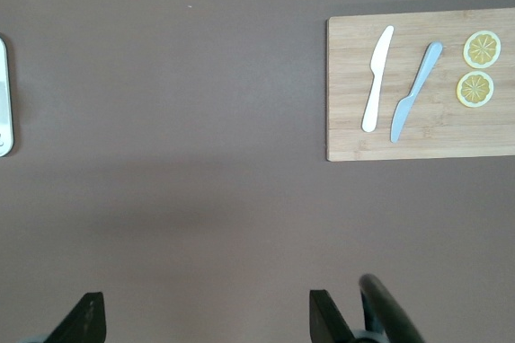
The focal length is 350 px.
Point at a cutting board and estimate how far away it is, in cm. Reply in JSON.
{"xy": [441, 127], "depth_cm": 58.1}
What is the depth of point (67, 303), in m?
0.673
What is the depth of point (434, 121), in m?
0.580
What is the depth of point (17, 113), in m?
0.621
